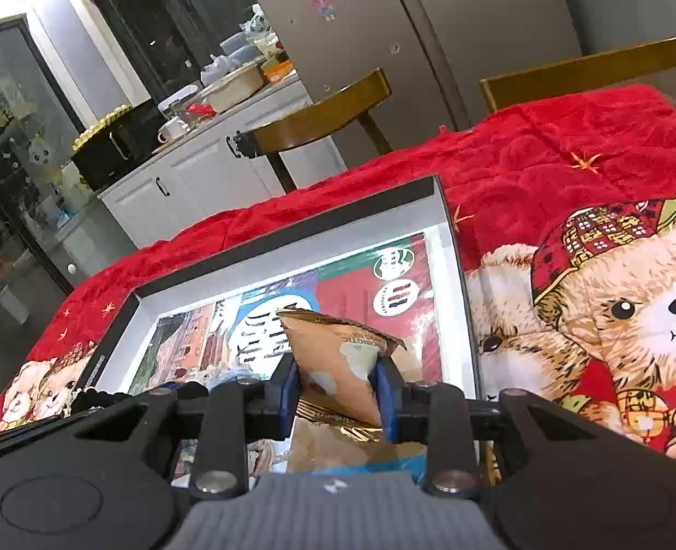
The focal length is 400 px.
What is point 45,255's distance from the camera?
5.394 feet

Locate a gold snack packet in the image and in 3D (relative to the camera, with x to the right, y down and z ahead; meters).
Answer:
(341, 356), at (0.001, 0.026, 0.129)

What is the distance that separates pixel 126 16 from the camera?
176.8 cm

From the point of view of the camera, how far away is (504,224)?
0.836ft

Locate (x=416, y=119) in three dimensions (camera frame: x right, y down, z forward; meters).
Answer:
(0.254, -0.503, 1.244)

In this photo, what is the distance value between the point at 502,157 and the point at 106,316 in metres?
0.524

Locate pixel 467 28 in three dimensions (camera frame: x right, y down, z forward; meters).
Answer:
(0.399, -0.752, 1.036)

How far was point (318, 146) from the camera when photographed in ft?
5.562

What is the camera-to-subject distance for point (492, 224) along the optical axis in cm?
26.0

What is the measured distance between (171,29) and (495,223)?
2.287m

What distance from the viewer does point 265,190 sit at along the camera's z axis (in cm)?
185.6

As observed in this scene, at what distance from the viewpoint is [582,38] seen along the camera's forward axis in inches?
40.52

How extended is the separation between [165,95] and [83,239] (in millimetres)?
966

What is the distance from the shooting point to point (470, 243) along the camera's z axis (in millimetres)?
262

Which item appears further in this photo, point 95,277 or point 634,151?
point 95,277

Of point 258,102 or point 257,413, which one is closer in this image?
point 257,413

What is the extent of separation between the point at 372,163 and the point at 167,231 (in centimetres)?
186.9

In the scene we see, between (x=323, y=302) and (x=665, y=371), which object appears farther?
(x=323, y=302)
